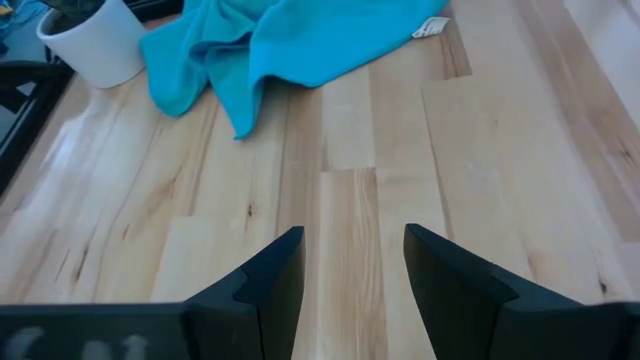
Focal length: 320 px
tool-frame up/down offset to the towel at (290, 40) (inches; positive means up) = 3.2
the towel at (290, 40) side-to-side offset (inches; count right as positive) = -1.8
